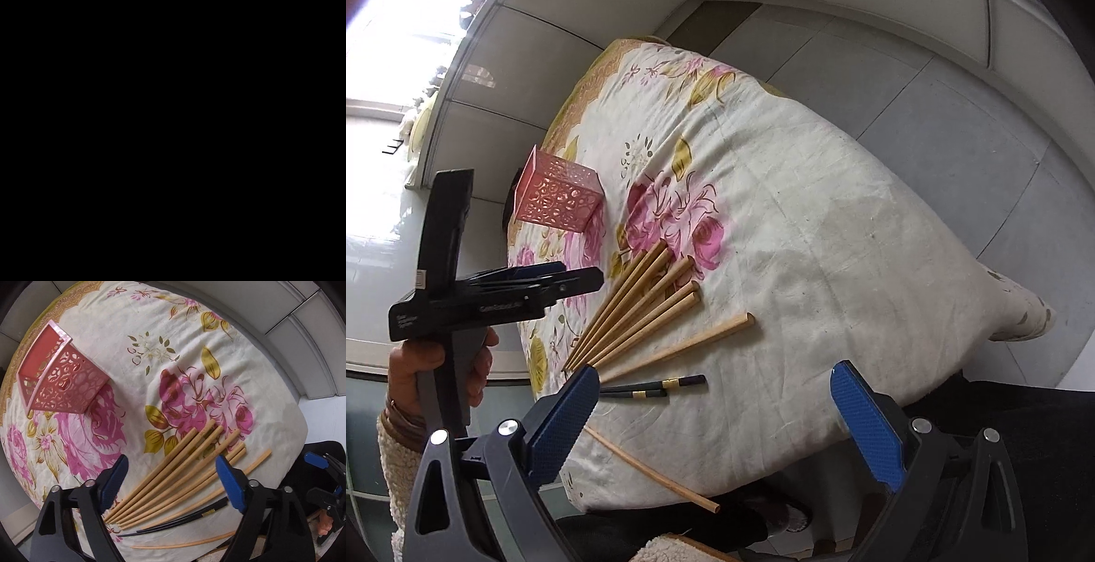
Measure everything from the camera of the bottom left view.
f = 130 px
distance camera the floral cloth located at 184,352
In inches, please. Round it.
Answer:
6 inches
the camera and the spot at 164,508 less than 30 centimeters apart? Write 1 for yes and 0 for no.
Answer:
1
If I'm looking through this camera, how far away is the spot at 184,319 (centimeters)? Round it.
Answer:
16 centimeters
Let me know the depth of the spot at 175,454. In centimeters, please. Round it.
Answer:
16 centimeters
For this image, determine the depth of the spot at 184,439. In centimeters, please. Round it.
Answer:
16 centimeters
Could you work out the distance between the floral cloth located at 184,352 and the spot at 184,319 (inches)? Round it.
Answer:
3 inches
